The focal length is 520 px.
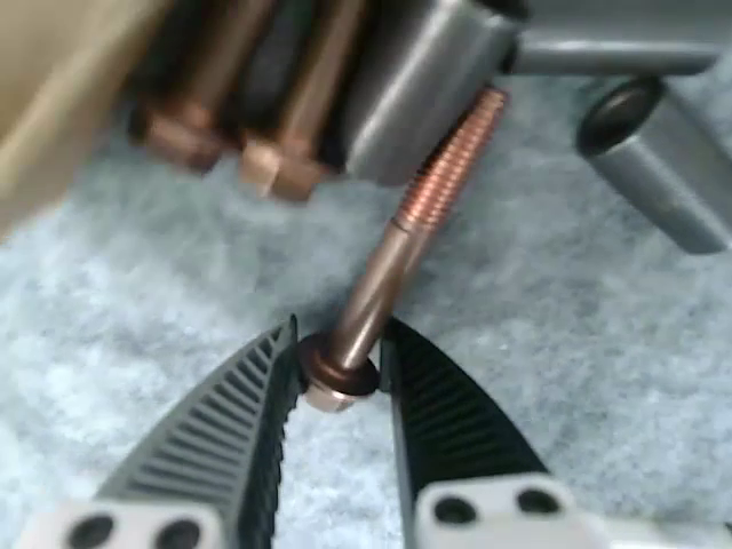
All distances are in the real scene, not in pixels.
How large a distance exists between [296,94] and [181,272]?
50mm

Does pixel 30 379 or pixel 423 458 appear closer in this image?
pixel 423 458

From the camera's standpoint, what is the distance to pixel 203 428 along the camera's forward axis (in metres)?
0.090

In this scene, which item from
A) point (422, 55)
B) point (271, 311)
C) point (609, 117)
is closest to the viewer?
point (422, 55)

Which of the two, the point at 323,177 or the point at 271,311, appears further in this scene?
the point at 271,311

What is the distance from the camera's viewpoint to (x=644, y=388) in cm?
14.0

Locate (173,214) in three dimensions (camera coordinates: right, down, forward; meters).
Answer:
(-0.040, -0.013, 0.107)

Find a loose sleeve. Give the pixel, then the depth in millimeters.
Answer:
[418,86], 77 millimeters

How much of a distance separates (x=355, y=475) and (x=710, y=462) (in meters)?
0.106

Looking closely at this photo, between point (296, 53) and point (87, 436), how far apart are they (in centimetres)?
11.3

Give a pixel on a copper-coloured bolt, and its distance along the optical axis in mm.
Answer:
[396,257], 103 mm

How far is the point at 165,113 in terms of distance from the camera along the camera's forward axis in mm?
84

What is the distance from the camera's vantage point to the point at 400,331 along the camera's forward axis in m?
0.119

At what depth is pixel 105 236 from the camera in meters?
0.109

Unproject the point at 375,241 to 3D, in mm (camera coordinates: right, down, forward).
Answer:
(2, -7, 113)

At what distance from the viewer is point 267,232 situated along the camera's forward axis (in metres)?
0.111

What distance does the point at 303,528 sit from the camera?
0.162 m

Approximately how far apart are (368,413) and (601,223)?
0.075 metres

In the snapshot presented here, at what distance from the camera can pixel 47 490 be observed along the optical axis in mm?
148
